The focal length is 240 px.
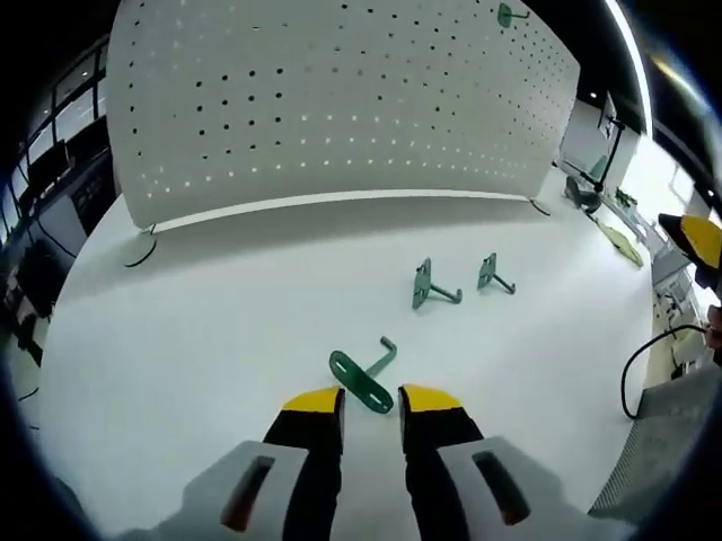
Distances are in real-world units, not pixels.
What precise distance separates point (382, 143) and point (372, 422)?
0.870 feet

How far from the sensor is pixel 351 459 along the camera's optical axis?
0.099 meters

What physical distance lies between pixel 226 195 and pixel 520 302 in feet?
1.059

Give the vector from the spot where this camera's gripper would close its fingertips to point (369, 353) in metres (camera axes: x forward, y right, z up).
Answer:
(0.023, 0.004, 0.001)

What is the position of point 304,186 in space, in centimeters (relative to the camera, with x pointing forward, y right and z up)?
(24.7, -7.1, 10.0)

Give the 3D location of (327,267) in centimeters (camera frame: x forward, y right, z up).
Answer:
(19.6, -3.3, 0.7)

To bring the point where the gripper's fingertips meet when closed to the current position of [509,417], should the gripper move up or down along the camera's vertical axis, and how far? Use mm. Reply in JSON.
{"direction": "down", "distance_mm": 46}

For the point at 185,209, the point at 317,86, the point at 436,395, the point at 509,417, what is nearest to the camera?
the point at 436,395

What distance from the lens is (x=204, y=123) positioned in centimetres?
15.0

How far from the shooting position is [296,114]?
0.605ft

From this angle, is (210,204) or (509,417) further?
(210,204)

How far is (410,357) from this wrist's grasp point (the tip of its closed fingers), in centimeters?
3.9

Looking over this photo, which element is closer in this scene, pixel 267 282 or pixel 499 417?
pixel 499 417

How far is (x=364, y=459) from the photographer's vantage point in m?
0.100

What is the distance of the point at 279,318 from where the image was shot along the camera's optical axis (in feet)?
0.510

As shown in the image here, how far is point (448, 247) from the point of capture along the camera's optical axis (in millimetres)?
239

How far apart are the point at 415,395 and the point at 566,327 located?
8.20 inches

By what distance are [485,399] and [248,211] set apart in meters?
0.286

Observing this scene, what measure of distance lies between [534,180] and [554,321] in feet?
1.166

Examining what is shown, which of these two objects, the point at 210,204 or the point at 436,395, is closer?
the point at 436,395

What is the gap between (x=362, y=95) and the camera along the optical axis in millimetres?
191

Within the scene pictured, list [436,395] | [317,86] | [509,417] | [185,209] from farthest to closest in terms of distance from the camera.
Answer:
[185,209]
[317,86]
[509,417]
[436,395]

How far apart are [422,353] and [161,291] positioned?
0.219m

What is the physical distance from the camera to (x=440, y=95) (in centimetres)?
21.1

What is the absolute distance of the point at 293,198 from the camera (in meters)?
0.254

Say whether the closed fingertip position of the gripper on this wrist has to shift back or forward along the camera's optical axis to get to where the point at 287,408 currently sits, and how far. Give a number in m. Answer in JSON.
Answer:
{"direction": "back", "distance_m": 0.040}

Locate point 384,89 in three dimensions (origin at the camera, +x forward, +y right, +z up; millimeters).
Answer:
(192, 18, 194)
